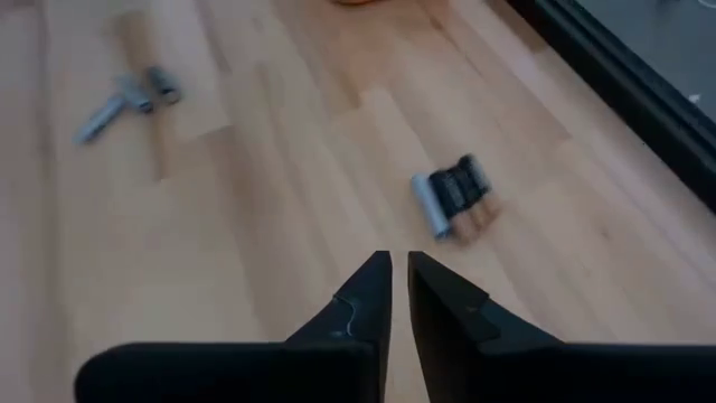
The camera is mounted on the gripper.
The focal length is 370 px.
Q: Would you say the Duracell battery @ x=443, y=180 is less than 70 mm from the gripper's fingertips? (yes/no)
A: no
